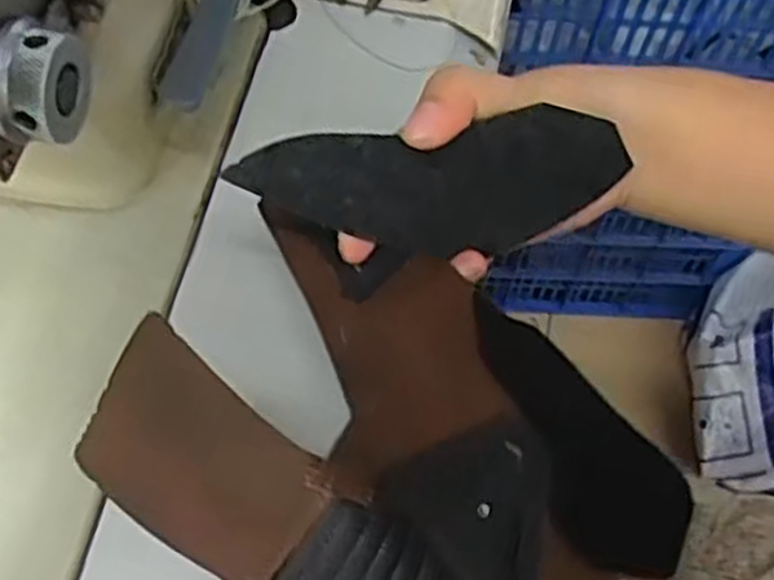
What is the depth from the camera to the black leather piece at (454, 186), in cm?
35.3
